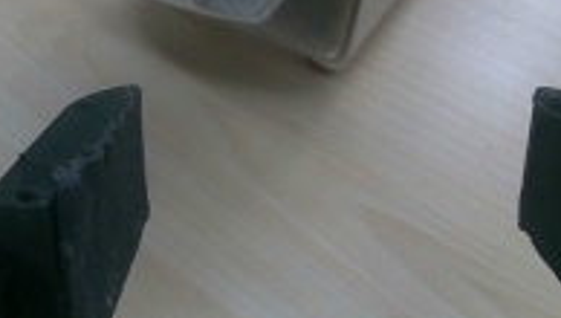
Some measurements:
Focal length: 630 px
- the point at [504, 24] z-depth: 0.33 meters
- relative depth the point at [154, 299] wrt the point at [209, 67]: -0.07 meters
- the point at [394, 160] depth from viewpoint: 0.27 meters
